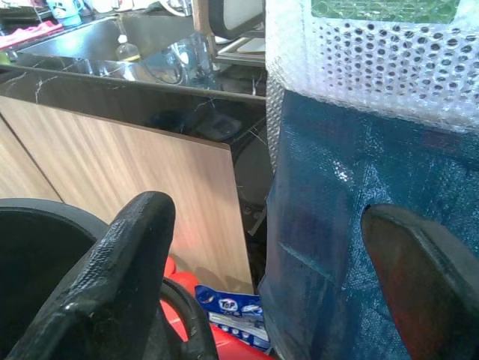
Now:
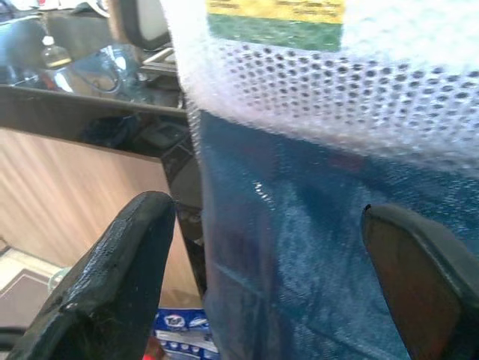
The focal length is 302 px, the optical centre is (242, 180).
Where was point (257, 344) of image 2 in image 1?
[319, 329]
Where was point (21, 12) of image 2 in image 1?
[100, 14]
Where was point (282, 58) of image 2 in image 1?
[386, 34]
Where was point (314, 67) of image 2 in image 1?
[421, 41]
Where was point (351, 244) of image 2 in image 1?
hidden
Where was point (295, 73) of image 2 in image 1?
[397, 48]
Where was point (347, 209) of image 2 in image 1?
[436, 190]
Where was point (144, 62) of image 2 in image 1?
[219, 53]
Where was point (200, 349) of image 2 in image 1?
[250, 335]
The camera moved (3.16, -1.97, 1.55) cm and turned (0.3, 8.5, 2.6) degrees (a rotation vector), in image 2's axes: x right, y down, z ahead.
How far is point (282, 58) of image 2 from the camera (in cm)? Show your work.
Match in image 1: (386, 34)
Lens distortion: small
Corrected for the turn = (386, 34) rotated by (-0.3, -8.5, -2.6) degrees = (328, 39)
Parallax in x = 328 - 282 = 46 px
Pixels from centre = 328 - 242 = 86 px
Depth = (focal length * move right - pixels from centre * move ahead) / parallax = (302 * 3.16 - 86 * 1.55) / 46 = (954.32 - 133.3) / 46 = 821.02 / 46 = 17.8 cm
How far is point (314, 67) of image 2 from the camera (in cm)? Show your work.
Match in image 1: (421, 41)
Lens distortion: small
Corrected for the turn = (421, 41) rotated by (-0.3, -8.5, -2.6) degrees = (359, 46)
Parallax in x = 359 - 314 = 45 px
Pixels from centre = 359 - 242 = 117 px
Depth = (focal length * move right - pixels from centre * move ahead) / parallax = (302 * 3.16 - 117 * 1.55) / 45 = (954.32 - 181.35) / 45 = 772.97 / 45 = 17.2 cm
